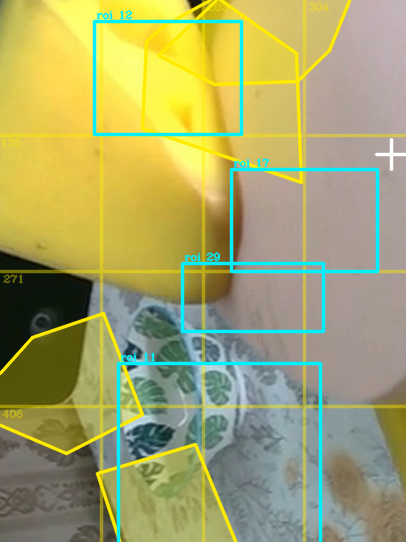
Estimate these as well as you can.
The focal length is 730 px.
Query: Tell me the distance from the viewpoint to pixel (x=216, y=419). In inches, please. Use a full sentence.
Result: The range from the camera to pixel (x=216, y=419) is 18.2 inches.
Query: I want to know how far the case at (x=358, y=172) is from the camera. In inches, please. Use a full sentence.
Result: Measured from the camera, the case at (x=358, y=172) is 2.3 inches away.
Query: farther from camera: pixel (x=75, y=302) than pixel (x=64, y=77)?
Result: Yes
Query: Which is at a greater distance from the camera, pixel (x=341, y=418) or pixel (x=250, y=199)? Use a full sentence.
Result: Of pixel (x=341, y=418) and pixel (x=250, y=199), the camera is farther from pixel (x=341, y=418).
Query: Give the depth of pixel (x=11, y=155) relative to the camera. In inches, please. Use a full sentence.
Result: The estimated depth of pixel (x=11, y=155) from the camera is 3.1 inches.
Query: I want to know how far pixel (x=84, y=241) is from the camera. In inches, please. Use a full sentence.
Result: Pixel (x=84, y=241) appears at a camera distance of 3.2 inches.
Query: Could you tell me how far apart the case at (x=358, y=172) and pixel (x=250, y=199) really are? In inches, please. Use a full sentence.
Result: A straight line from the case at (x=358, y=172) to pixel (x=250, y=199) would be 0.7 inches long.
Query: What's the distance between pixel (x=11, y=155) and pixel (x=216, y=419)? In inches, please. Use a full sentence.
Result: From pixel (x=11, y=155) to pixel (x=216, y=419) it is 15.7 inches.
